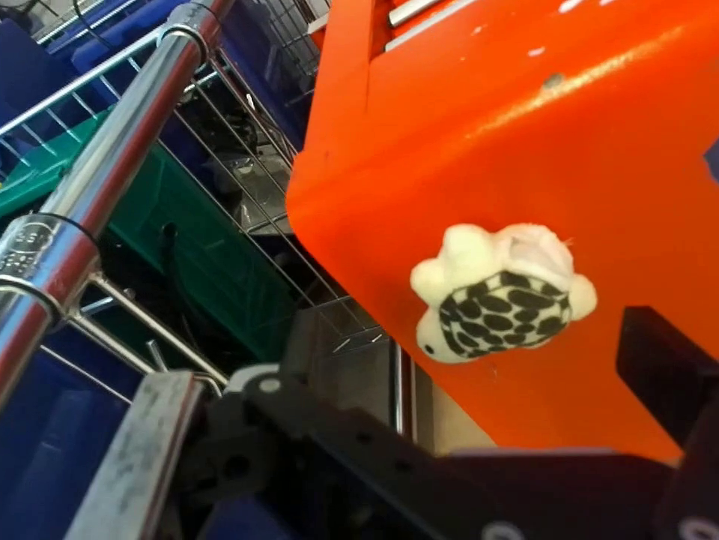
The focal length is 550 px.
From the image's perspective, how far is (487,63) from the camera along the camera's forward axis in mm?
181

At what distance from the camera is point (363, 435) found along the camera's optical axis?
0.303 ft

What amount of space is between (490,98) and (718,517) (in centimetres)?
12.9

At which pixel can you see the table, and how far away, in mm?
(650,225), 176 mm

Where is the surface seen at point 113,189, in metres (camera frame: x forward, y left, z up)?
(0.249, 0.110, 0.036)

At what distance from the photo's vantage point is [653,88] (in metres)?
0.148

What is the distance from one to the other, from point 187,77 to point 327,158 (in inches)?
7.03

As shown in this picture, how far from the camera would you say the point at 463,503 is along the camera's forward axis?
0.074 metres

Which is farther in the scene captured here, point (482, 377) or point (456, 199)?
point (482, 377)

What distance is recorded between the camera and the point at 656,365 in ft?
0.456

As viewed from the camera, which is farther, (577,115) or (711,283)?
(711,283)

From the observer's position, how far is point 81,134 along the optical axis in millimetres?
397

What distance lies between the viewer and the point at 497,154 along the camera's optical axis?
0.166 metres

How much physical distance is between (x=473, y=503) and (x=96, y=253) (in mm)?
196

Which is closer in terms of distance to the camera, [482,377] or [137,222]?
[482,377]

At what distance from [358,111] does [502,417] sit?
6.09 inches

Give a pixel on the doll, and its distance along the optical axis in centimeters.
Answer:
(505,300), 18.4 centimeters

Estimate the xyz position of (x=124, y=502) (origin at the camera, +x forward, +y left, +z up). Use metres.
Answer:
(0.085, 0.036, -0.035)

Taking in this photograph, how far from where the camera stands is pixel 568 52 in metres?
0.159
